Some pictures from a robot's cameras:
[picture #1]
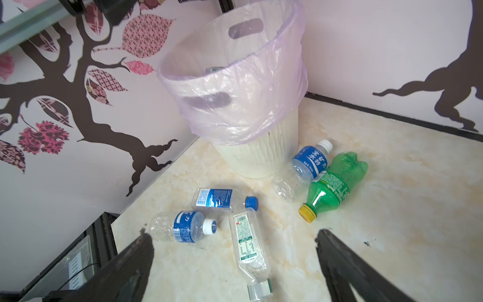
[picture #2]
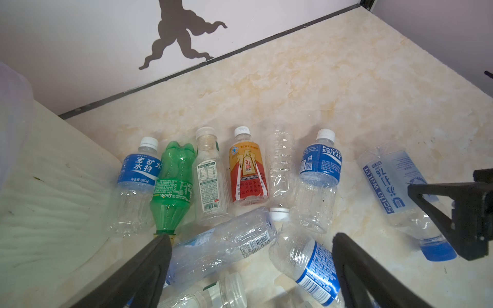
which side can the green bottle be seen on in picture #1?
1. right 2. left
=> 1.
